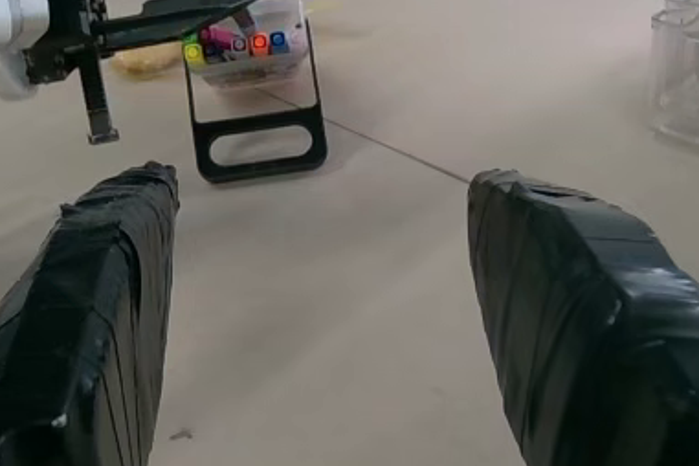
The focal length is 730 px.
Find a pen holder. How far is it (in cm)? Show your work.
Pixel: (265, 52)
Edges: (244, 26), (265, 175)
Span in the image = √((265 - 244)² + (175 - 26)²) = 150 px
Physical span ≈ 8.6 cm
Depth = focal length · physical span / span in the image = 730 · 8.6 / 150 = 41.9 cm
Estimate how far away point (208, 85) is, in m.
0.456
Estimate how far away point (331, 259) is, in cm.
34.4
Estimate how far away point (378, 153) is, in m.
0.423
